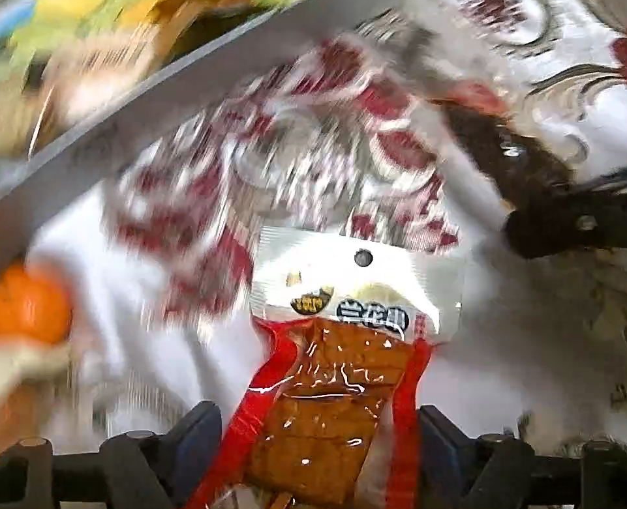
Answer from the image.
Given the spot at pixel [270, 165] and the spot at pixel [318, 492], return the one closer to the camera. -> the spot at pixel [318, 492]
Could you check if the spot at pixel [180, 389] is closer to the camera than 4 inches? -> no
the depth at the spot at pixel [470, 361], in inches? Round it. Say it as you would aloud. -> six inches
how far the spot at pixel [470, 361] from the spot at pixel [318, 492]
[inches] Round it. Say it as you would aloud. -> three inches
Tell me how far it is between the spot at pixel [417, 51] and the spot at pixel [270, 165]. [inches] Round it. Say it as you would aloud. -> four inches
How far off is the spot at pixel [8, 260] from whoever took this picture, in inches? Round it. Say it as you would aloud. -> seven inches
